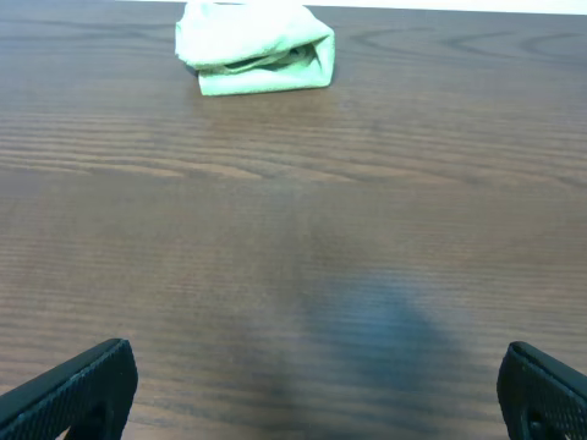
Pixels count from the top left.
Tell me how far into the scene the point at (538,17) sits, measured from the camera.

519 millimetres

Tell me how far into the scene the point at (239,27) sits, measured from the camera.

367 millimetres

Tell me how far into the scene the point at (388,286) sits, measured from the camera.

248 millimetres

